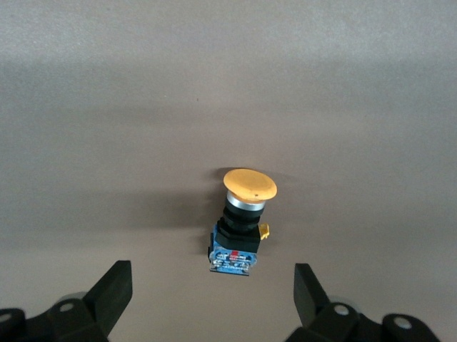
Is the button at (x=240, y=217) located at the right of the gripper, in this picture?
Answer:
yep
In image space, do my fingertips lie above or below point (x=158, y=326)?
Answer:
above
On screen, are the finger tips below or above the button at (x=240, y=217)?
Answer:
below
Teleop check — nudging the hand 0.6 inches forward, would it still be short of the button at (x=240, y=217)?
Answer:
yep
